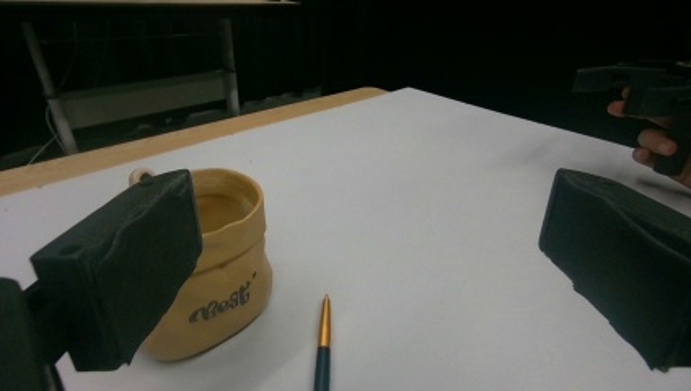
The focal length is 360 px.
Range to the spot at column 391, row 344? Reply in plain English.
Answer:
It's about 20.5 cm away.
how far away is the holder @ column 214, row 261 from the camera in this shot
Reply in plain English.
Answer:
Estimated at 16.8 cm.
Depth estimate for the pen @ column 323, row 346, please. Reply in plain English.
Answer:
Maybe 19.6 cm.
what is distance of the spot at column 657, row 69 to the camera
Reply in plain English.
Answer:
I'd estimate 34.9 cm.
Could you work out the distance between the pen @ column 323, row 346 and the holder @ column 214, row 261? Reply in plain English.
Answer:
approx 7.8 cm
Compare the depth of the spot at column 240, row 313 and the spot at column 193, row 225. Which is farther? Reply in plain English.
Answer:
The spot at column 240, row 313 is farther.
